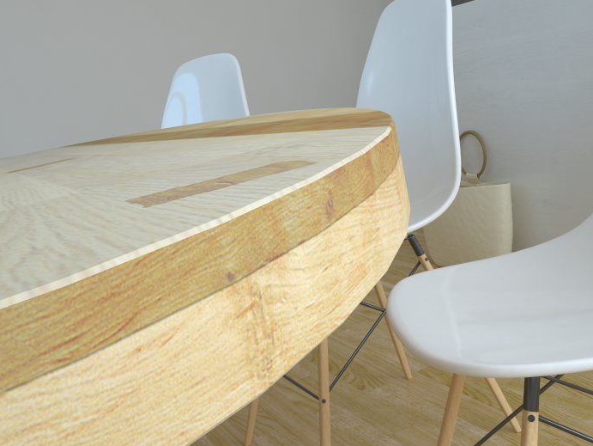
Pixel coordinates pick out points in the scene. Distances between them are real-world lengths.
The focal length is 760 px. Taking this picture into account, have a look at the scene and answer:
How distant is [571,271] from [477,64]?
1.65 metres

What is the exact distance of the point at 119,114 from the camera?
180 inches

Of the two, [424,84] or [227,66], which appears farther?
[227,66]

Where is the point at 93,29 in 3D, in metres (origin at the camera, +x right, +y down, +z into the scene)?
(-1.19, -1.13, 4.48)

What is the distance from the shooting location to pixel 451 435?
104cm

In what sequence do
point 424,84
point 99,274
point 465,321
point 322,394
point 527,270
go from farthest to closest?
point 424,84 → point 322,394 → point 527,270 → point 465,321 → point 99,274

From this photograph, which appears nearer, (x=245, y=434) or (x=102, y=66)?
(x=245, y=434)

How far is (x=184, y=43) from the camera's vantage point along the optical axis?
4701 millimetres

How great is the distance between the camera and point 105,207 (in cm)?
38

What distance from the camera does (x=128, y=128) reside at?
4.60m

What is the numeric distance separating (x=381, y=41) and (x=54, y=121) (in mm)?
3179

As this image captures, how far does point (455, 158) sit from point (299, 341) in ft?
3.78

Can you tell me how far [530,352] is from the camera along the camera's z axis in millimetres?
744

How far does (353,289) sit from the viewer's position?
1.16ft

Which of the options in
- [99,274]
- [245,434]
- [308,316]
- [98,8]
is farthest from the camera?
[98,8]

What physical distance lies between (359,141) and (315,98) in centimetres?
472

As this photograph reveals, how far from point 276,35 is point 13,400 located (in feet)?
16.1

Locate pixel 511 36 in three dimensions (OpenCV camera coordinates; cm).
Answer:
(66, -58, 233)

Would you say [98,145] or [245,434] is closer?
[98,145]

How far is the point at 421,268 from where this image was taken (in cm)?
285

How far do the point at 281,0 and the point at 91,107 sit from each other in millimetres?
1416

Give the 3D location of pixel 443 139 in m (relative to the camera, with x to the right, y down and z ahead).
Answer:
(0.28, -0.16, 1.46)

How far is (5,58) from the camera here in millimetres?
4294
